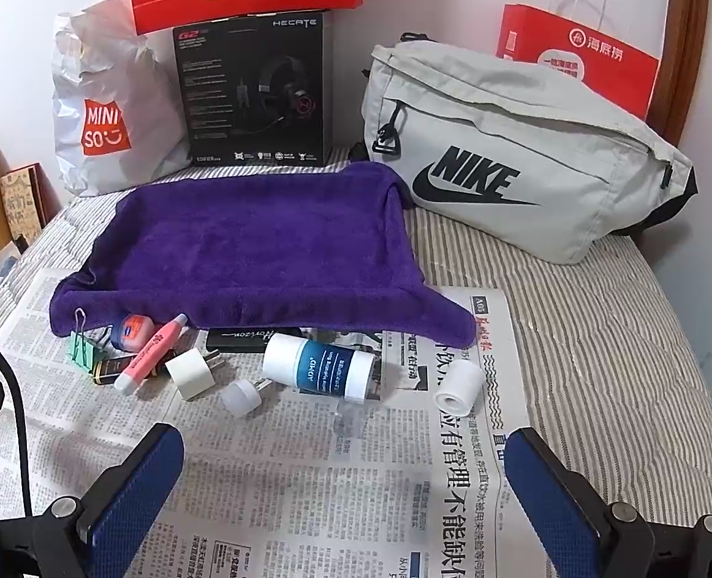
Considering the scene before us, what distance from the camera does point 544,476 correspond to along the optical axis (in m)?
0.079

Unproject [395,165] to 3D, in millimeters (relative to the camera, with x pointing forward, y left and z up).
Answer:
(434, -47, 149)

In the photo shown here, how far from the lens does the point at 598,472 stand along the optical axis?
217 mm

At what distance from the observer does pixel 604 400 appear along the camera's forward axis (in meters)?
0.265

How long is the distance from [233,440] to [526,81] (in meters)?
0.453

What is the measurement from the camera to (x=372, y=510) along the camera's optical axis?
203 millimetres

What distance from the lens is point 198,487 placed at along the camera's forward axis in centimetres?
20.6

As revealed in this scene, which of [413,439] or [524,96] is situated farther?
[524,96]

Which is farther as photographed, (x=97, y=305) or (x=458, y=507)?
(x=97, y=305)

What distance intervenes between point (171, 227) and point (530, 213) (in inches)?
16.25

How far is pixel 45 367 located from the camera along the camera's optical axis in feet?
0.875

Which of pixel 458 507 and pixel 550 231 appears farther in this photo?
pixel 550 231

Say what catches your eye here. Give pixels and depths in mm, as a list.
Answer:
- bottle [318,366]: 250 mm
- red paper bag [576,59]: 371 mm

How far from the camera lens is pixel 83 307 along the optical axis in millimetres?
288

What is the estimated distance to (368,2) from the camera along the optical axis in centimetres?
43.3

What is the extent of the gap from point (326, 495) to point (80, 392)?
22.6 centimetres

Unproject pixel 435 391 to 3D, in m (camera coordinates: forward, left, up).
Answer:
(0.273, -0.060, -0.077)

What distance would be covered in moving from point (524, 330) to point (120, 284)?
406 mm
